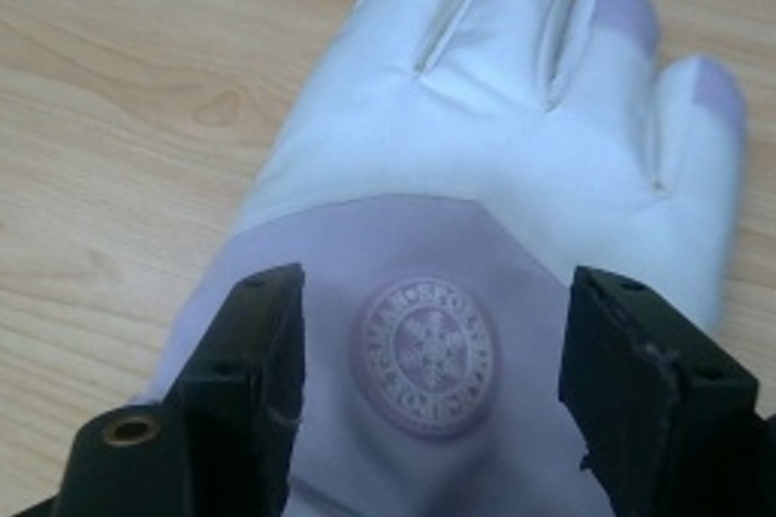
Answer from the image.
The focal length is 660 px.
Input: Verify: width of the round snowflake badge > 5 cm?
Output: no
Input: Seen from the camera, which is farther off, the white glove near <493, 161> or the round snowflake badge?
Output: the white glove
